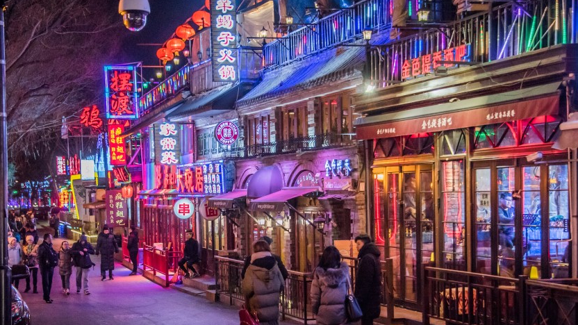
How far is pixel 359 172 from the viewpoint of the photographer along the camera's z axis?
16.6 m

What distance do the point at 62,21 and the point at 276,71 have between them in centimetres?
709

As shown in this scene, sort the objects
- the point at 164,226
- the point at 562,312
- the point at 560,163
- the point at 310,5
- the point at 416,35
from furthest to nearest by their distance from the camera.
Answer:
1. the point at 164,226
2. the point at 310,5
3. the point at 416,35
4. the point at 560,163
5. the point at 562,312

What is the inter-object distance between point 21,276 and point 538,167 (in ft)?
26.6

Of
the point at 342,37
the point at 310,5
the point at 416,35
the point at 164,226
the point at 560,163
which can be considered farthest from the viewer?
the point at 164,226

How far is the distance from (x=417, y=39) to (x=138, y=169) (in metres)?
26.0

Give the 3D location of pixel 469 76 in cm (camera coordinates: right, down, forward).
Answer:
(331, -157, 1289)

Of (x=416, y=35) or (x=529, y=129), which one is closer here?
(x=529, y=129)

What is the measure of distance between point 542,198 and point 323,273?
4.34 metres

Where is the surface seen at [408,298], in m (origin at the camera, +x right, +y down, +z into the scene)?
(2.52, 2.87, 14.80)

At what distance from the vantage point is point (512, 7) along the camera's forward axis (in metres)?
12.0

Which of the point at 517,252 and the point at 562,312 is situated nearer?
the point at 562,312

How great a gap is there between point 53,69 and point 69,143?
35606mm

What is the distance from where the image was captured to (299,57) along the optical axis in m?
21.6

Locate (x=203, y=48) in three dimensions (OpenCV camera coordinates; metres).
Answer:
(-3.49, -4.66, 29.09)

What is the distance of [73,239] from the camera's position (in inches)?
2010

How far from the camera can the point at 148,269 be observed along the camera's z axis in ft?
92.3

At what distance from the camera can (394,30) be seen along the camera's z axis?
15.8 metres

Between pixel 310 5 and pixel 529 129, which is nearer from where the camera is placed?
pixel 529 129

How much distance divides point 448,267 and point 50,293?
13944 mm

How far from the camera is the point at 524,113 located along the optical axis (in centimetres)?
1113

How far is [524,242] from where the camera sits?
1184cm

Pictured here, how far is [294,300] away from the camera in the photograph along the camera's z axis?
52.2ft
